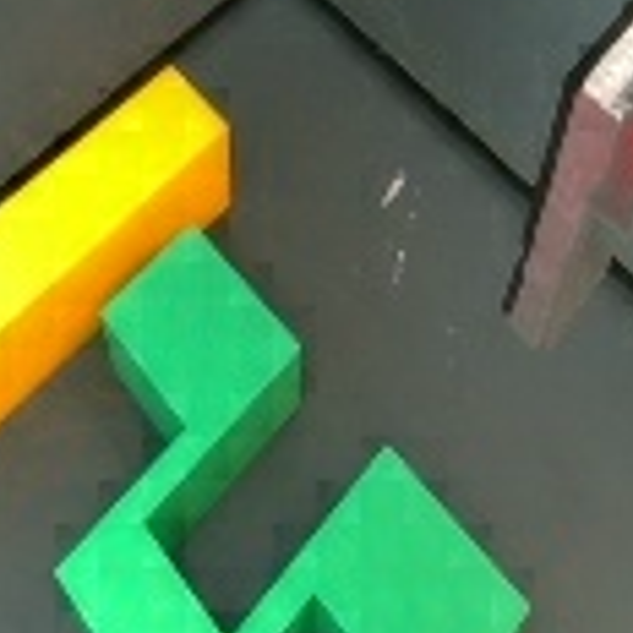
Query: Find a green block and give the pixel.
Result: <411, 597>
Query: Which has the lower depth value, the spot at <613, 62> or the spot at <13, 499>?
Result: the spot at <613, 62>
